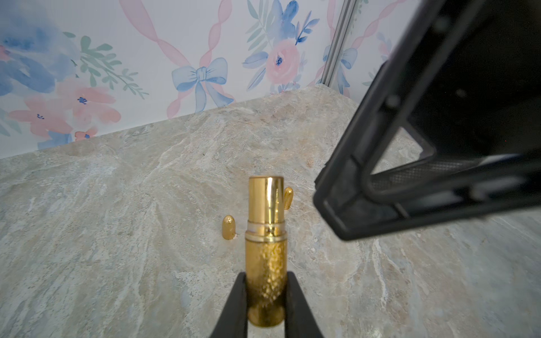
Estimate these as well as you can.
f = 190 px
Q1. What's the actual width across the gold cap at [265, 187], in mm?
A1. Somewhere near 15 millimeters.

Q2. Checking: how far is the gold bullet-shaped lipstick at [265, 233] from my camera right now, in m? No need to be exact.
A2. 0.08 meters.

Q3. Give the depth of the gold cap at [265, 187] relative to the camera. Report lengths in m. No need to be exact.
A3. That's 0.08 meters.

